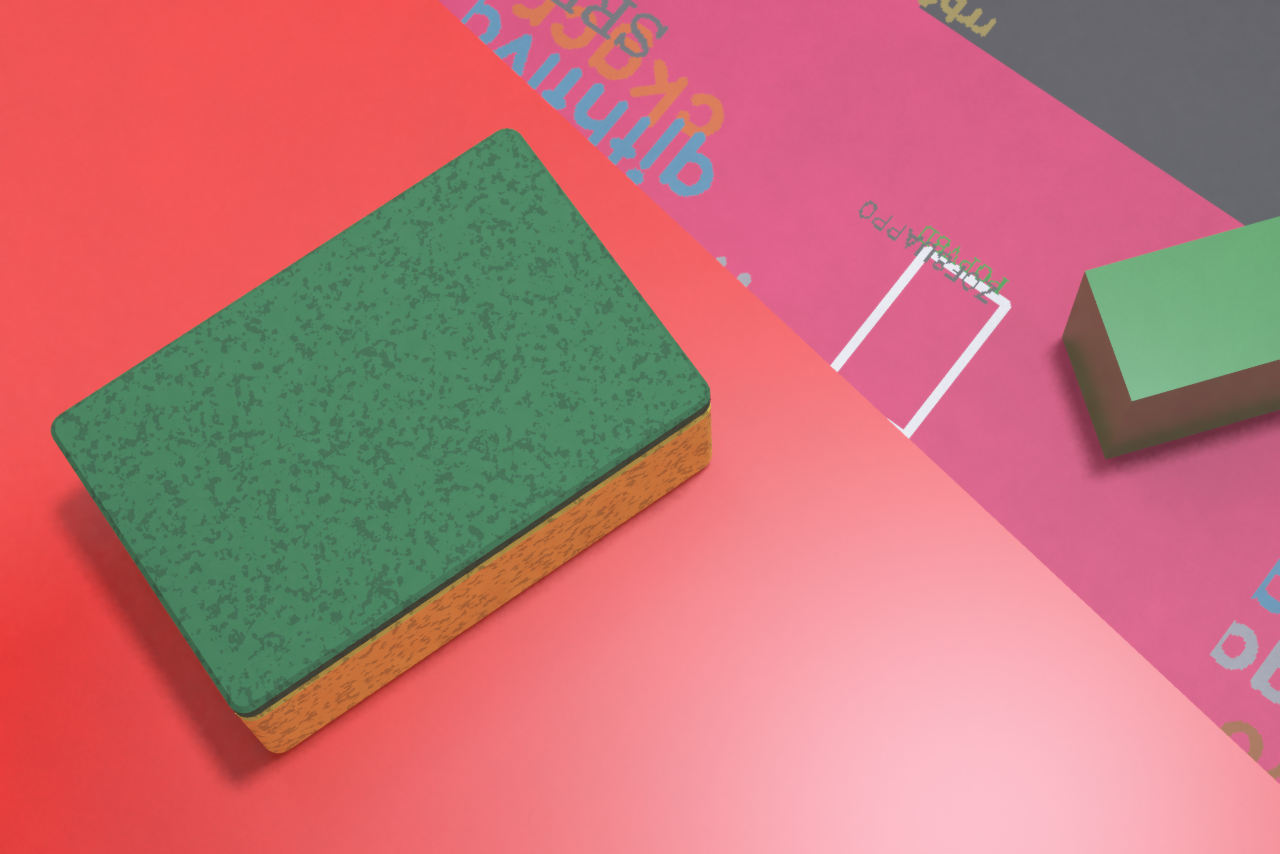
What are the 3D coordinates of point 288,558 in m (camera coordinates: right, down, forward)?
(-0.063, 0.024, 0.483)

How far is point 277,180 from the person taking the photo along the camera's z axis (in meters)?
0.550

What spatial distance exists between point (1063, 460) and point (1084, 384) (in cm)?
1.5

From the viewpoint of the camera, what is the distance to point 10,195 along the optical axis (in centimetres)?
55.1

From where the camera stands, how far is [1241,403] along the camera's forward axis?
51.5 cm

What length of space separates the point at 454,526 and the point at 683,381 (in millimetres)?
50

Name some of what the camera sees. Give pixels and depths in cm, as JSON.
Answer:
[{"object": "sponge", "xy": [390, 438], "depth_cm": 48.9}]

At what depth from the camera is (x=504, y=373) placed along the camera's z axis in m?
0.492

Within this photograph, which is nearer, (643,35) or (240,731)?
(240,731)

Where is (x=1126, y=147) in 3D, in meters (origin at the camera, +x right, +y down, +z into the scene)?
(0.099, -0.057, 0.546)

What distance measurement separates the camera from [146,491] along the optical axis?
487mm

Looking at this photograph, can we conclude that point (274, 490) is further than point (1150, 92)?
No

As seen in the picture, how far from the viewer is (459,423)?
489mm

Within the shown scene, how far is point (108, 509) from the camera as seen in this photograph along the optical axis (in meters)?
0.487

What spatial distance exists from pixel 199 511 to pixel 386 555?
0.116 ft

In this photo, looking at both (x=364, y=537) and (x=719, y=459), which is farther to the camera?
(x=719, y=459)

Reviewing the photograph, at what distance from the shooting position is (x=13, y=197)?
55.0cm

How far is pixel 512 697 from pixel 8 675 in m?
0.098
